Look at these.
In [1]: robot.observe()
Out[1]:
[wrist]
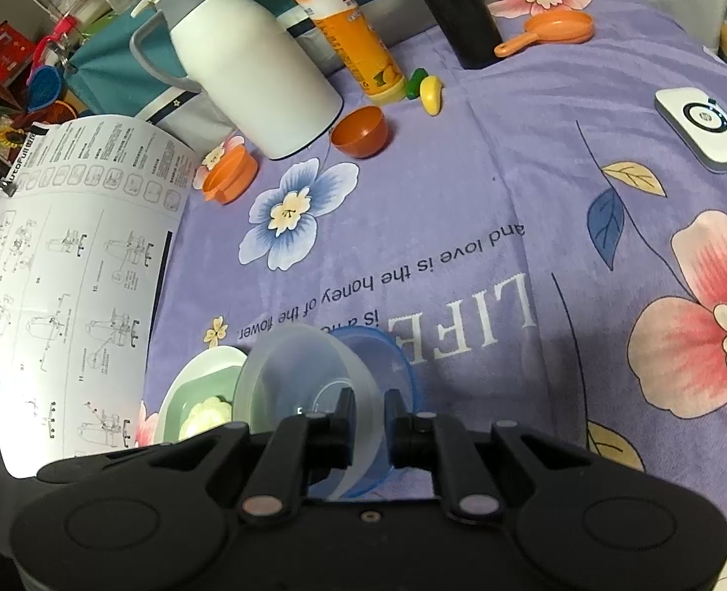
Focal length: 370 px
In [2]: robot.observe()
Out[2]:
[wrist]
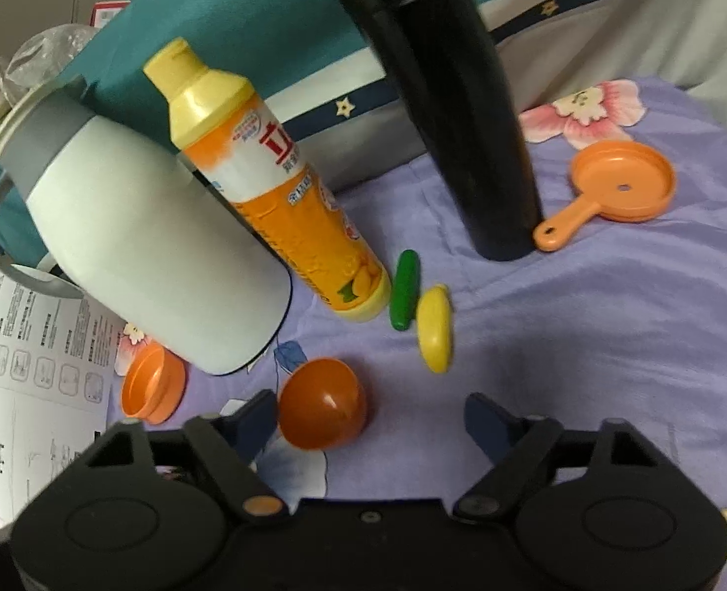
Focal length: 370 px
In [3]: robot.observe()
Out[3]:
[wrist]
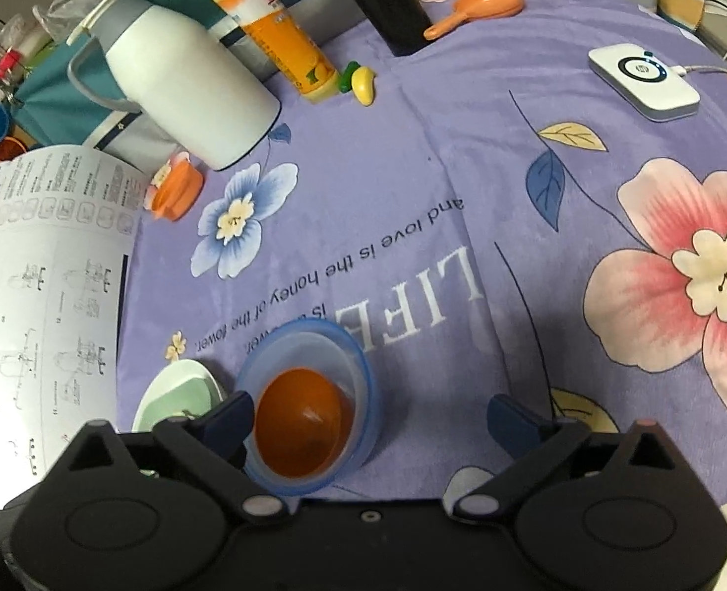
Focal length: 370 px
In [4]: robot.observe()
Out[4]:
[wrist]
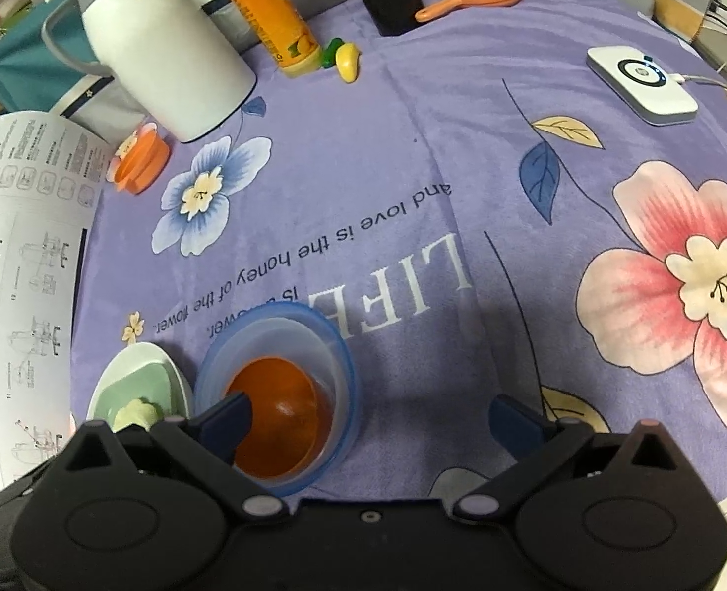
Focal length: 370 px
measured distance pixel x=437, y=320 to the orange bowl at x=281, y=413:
98 mm
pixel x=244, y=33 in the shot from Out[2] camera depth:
198 mm
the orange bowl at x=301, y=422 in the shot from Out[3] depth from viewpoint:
159 mm
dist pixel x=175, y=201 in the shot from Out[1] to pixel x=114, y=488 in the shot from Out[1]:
656 mm
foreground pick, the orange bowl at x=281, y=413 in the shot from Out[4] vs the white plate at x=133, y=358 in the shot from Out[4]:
The orange bowl
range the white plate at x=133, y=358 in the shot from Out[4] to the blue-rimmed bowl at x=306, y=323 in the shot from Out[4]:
222 mm
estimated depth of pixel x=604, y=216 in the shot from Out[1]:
208 mm
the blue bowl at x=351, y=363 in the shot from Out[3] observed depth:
150 mm
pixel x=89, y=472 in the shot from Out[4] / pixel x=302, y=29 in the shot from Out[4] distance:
438 mm
